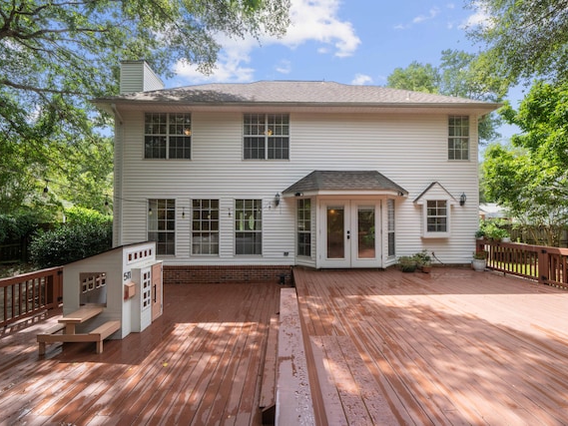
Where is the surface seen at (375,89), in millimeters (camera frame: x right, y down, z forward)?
(3430, -4595, 10177)

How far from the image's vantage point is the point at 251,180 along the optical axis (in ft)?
28.6

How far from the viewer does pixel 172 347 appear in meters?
4.06

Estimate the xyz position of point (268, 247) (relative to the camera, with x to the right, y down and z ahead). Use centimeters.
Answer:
(-48, 110, 864)

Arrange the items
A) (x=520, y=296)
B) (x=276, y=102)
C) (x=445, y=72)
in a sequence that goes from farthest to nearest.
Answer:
(x=445, y=72) → (x=276, y=102) → (x=520, y=296)

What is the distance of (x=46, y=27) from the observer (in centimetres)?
979

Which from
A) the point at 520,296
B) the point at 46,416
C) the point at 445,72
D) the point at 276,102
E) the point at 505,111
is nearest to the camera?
the point at 46,416

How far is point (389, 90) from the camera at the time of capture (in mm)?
10009

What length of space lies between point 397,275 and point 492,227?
3391mm

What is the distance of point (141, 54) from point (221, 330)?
11338 mm

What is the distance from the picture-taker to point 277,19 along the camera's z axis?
8.75 metres

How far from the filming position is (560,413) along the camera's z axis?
224cm

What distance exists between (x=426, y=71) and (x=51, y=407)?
28.7 metres

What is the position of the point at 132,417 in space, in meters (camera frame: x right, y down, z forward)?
(-1.38, 1.87, 2.56)

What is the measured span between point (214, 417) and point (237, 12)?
10277mm

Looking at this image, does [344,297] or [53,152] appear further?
[53,152]

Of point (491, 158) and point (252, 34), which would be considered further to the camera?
point (491, 158)

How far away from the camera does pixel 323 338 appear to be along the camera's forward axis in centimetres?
369

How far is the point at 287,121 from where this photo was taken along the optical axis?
8766mm

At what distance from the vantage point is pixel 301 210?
338 inches

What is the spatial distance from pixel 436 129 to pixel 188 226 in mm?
8473

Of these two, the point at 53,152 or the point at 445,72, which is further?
the point at 445,72

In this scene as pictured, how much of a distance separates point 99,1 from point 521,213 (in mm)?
16620
